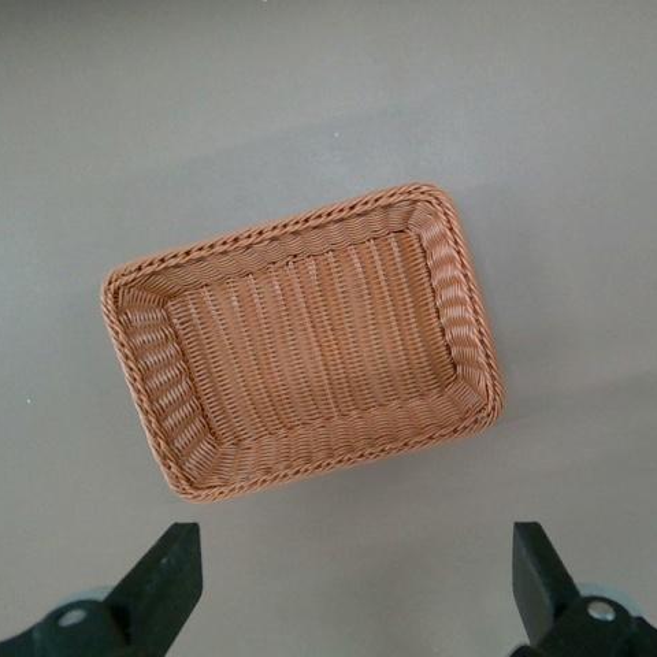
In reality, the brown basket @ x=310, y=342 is 9.4 inches wide.
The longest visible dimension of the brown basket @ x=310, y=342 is 13.4 inches.
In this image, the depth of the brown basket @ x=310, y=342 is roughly 21.8 inches.
